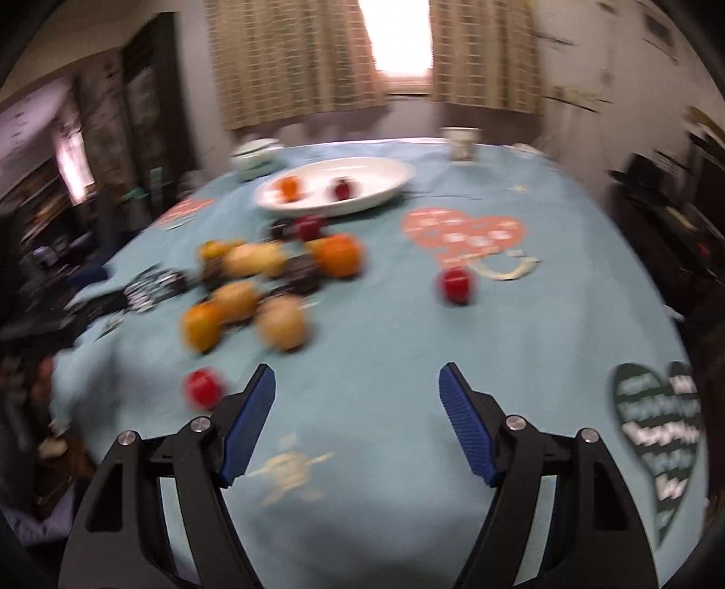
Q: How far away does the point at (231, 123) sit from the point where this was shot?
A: 46.6 inches
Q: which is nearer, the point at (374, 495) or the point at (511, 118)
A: the point at (374, 495)
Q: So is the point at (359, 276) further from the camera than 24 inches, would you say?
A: no
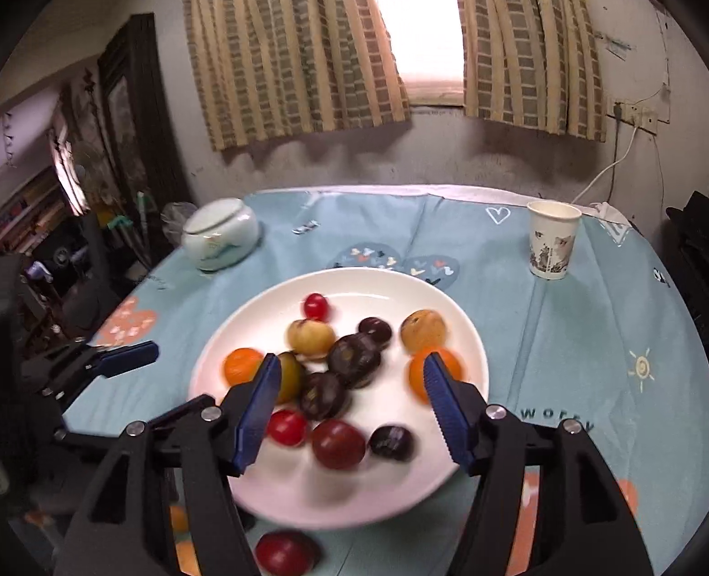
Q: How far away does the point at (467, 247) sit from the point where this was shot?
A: 13.8 inches
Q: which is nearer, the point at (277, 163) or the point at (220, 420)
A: the point at (220, 420)
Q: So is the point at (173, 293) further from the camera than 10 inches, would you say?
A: yes
